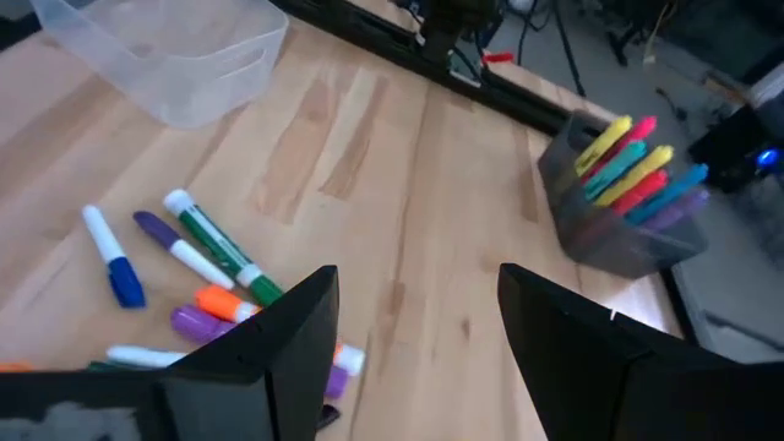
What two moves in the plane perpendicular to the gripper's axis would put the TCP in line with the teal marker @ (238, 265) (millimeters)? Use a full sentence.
The alignment correction needed for the teal marker @ (238, 265) in the tool frame is 119 millimeters left and 76 millimeters down.
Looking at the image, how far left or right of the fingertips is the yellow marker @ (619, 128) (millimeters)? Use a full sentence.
The arm's lateral step to align the jaws with the yellow marker @ (619, 128) is 246 millimeters right.
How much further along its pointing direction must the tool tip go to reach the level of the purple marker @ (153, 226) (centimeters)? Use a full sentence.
The remaining forward travel before the fingers are even with the purple marker @ (153, 226) is 16.7 centimeters.
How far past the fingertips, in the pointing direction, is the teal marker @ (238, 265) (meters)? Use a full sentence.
Along where the gripper points, the separation between its tips and the teal marker @ (238, 265) is 0.159 meters.
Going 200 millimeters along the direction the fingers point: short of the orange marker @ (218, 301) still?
No
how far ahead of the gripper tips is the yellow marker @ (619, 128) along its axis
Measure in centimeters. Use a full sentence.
Projected onto the approach axis, the distance from the fingertips to the yellow marker @ (619, 128) comes to 35.6 centimeters.
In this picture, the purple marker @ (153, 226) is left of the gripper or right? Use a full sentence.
With respect to the fingers, the purple marker @ (153, 226) is located on the left.
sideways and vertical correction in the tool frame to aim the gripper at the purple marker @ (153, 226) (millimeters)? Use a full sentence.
To line the gripper up with the purple marker @ (153, 226) in its own frame, it should move 180 millimeters left and 50 millimeters down.
